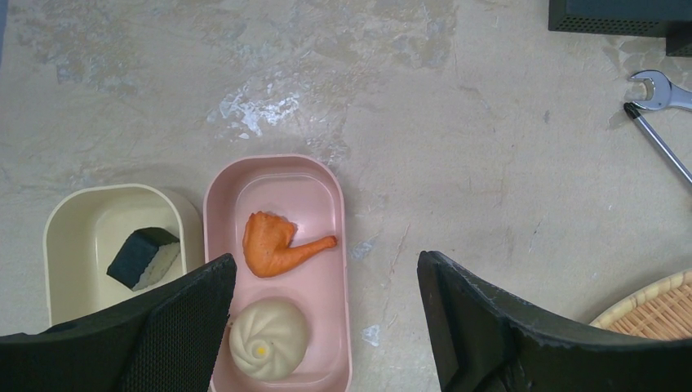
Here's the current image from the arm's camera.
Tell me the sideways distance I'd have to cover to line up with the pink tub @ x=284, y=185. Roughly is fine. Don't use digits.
Two inches left
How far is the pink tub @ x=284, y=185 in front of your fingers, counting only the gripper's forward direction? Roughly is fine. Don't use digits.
Five inches
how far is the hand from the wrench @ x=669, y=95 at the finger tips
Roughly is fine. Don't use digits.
Thirteen inches
